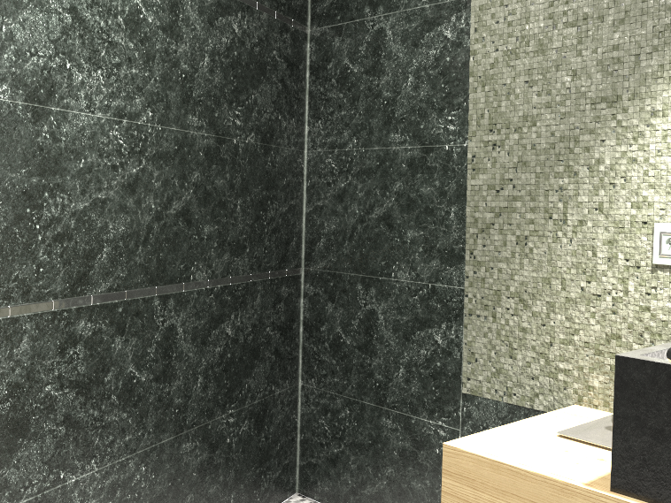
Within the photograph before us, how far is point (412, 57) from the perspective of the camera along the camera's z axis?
3132 millimetres

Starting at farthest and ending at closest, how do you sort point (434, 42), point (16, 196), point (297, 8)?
point (297, 8), point (434, 42), point (16, 196)

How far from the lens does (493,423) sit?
9.26ft

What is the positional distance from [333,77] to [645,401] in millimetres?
2306

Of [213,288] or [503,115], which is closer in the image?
[503,115]

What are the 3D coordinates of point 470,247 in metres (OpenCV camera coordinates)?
(0.51, -0.02, 2.89)

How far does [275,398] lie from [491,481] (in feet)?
5.64

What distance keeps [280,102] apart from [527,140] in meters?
1.25

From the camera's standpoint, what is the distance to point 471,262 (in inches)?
114

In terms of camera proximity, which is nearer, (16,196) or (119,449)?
(16,196)

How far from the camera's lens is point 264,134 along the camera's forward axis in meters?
3.38

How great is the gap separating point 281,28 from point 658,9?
1734 millimetres

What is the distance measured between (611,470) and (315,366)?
2078mm

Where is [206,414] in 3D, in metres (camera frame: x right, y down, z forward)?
(-0.48, 0.62, 3.12)

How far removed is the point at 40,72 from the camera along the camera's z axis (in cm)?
232

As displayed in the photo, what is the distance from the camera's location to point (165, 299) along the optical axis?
2.86 metres

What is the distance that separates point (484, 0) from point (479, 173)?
0.65 metres

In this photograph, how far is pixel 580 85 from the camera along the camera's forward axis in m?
2.49

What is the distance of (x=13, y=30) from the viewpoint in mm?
2236

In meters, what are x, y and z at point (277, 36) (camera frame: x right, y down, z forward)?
(-0.24, -0.93, 3.44)

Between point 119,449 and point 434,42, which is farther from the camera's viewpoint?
point 434,42

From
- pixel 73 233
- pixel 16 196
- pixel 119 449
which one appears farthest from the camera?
pixel 119 449

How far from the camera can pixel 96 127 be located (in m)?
2.52
